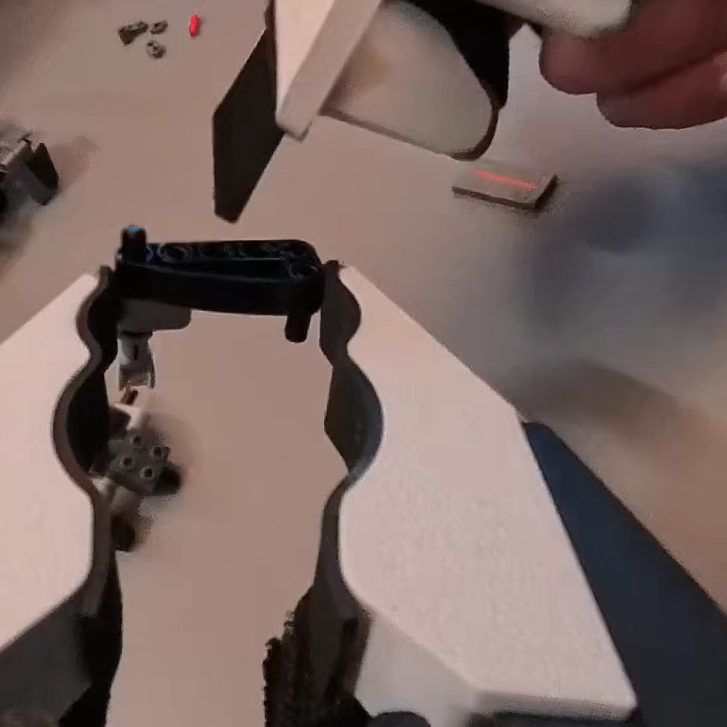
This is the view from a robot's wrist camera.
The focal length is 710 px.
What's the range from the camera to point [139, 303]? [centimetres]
Approx. 13.1 centimetres
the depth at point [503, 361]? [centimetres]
Approx. 23.7 centimetres
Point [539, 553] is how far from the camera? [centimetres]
Approx. 8.1 centimetres
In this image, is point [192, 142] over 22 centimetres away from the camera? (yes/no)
Yes
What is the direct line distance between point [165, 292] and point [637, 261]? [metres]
Approx. 0.167 metres
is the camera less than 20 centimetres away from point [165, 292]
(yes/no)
Yes
